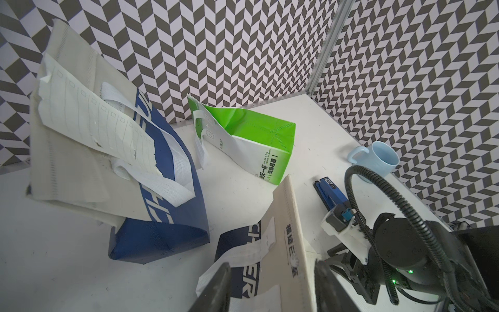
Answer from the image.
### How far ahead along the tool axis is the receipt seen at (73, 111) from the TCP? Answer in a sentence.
In the pointing direction, the distance still to close between the jaws and the receipt seen at (73, 111) is 8.9 cm.

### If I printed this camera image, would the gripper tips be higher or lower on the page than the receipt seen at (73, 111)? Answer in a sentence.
In the camera image, the gripper tips appear lower than the receipt seen at (73, 111).

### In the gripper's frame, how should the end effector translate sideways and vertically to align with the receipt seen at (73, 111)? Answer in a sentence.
Aligning the claw with the receipt seen at (73, 111) in the gripper's own frame takes 16.1 cm left and 6.2 cm up.

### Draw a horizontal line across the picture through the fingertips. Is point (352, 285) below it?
Yes.

